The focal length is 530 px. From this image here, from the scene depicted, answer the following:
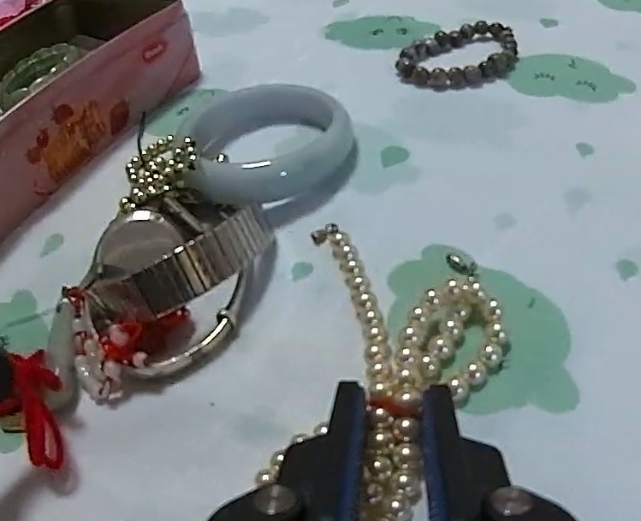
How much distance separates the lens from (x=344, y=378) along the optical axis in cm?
14.0

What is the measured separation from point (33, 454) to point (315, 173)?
132 mm

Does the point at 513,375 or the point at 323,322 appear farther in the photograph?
the point at 323,322

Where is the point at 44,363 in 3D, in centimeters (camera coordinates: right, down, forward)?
(-9.2, 3.3, 15.4)

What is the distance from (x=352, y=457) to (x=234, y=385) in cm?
6.1

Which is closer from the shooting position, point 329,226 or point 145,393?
point 145,393

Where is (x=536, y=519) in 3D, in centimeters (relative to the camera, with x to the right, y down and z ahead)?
(3.2, 4.0, 6.9)

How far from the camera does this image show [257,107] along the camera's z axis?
227 millimetres

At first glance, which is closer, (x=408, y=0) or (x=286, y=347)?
(x=286, y=347)

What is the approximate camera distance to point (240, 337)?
6.15 inches

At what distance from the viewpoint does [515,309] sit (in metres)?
0.14

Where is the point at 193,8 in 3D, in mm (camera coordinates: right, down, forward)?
(-99, -185, 352)

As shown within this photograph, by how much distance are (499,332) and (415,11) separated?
0.746 feet

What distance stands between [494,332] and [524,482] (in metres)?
0.04

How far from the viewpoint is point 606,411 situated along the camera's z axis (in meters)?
0.11

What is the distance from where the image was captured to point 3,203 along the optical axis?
0.21m

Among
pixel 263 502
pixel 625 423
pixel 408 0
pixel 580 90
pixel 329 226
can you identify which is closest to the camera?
pixel 263 502

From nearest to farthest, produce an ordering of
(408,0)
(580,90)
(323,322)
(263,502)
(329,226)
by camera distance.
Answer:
(263,502) → (323,322) → (329,226) → (580,90) → (408,0)

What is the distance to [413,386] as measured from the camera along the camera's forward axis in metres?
0.13

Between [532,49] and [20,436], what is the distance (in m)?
0.28

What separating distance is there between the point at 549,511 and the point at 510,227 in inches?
4.35

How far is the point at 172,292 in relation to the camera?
0.486ft

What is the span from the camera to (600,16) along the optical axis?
253 mm
